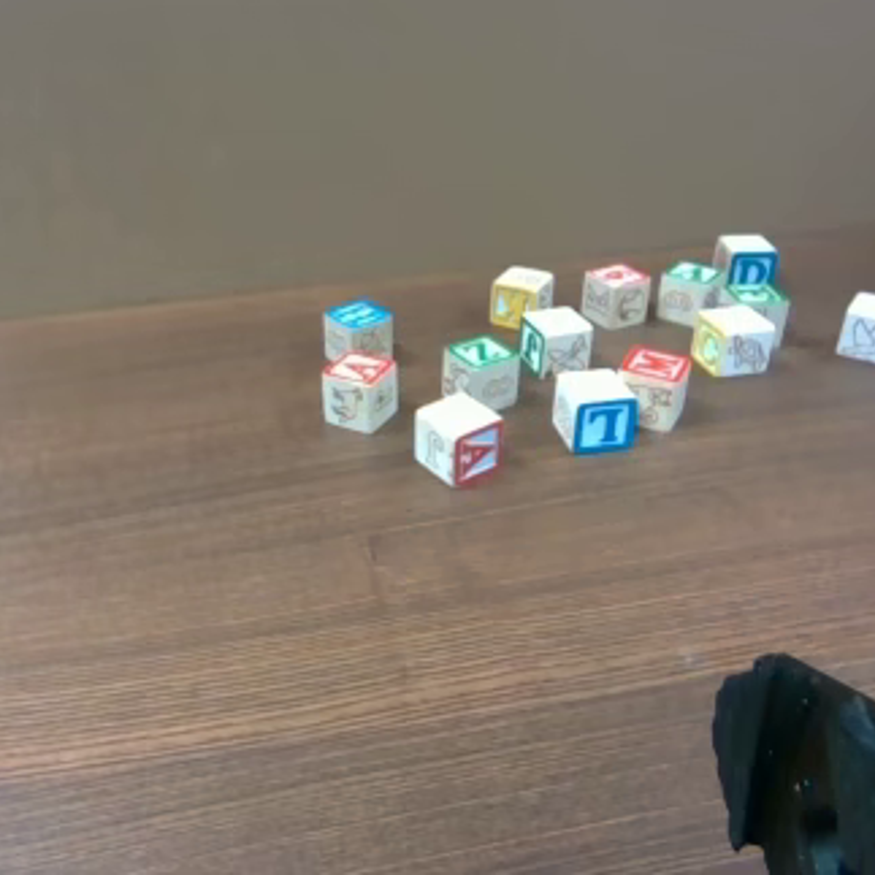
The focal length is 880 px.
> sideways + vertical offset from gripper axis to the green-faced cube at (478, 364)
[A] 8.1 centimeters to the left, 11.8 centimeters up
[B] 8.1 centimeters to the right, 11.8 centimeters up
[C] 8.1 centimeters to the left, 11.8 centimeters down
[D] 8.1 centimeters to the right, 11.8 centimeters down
[D] 8.1 centimeters to the right, 11.8 centimeters down
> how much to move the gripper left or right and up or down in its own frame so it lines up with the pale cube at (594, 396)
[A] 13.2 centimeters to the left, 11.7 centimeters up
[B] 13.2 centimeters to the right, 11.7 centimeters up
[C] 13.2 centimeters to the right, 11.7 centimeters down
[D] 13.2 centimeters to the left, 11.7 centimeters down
[C] 13.2 centimeters to the right, 11.7 centimeters down
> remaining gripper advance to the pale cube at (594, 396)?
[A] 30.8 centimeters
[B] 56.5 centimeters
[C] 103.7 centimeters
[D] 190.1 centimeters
[A] 30.8 centimeters
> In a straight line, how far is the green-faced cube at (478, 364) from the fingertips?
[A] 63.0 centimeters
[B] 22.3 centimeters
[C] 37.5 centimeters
[C] 37.5 centimeters
